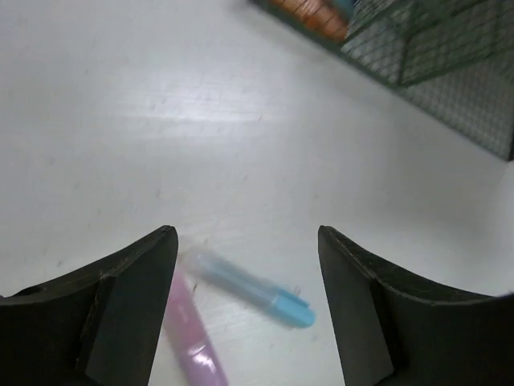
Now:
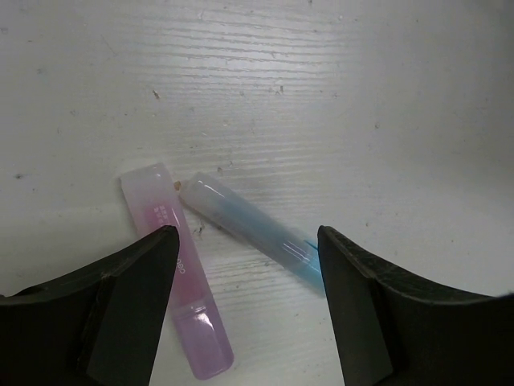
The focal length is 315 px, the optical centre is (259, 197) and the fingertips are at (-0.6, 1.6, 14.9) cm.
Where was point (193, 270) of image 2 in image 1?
[193, 318]
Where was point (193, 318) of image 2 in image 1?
[197, 355]
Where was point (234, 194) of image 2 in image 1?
[219, 257]
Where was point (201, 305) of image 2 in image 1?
[201, 344]
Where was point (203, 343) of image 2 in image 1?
[204, 376]
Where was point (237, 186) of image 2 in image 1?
[219, 251]
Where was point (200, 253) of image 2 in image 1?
[197, 304]
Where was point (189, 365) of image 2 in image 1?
out of view
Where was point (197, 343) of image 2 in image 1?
[199, 376]
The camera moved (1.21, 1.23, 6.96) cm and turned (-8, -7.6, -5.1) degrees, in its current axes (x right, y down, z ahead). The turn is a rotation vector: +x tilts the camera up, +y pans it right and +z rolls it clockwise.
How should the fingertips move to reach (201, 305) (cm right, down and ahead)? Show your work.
Same point in image 1: (201, 344)
Lens distortion: small
With the camera's turn undone = (201, 344) rotated by (8, 7.6, 5.1) degrees = (235, 288)
Shift in x = 235 - 201 = 34 px
Pixels from centre = 235 - 259 = -24 px
Depth = (focal length * move right - pixels from centre * move ahead) / shift = (315 * 1.21 - (-24) * 6.96) / 34 = (381.15 - (-167.04)) / 34 = 548.19 / 34 = 16.1 cm
Right of the camera = (x - centre x) * depth / focal length = (201 - 259) * 16.1 / 315 = -3.0 cm
Down from the camera = (y - centre y) * depth / focal length = (305 - 197) * 16.1 / 315 = 5.5 cm
From the fingertips = (right, down, depth) - fingertips = (-3.0, 5.5, 16.1) - (-0.6, 1.6, 14.9) = (-2.4, 3.9, 1.2) cm
If I closed now, would that point be between the fingertips? no
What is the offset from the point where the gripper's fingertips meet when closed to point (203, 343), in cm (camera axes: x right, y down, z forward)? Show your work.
Same point in image 1: (204, 376)
Lens distortion: small
With the camera's turn undone = (204, 376) rotated by (8, 7.6, 5.1) degrees = (236, 316)
Shift in x = 236 - 203 = 33 px
Pixels from centre = 236 - 259 = -23 px
Depth = (focal length * move right - pixels from centre * move ahead) / shift = (315 * 1.21 - (-23) * 6.96) / 33 = (381.15 - (-160.08)) / 33 = 541.23 / 33 = 16.4 cm
Right of the camera = (x - centre x) * depth / focal length = (203 - 259) * 16.4 / 315 = -2.9 cm
Down from the camera = (y - centre y) * depth / focal length = (343 - 197) * 16.4 / 315 = 7.6 cm
From the fingertips = (right, down, depth) - fingertips = (-2.9, 7.6, 16.4) - (-0.6, 1.6, 14.9) = (-2.3, 6.0, 1.5) cm
If I closed now, would that point be between the fingertips? no
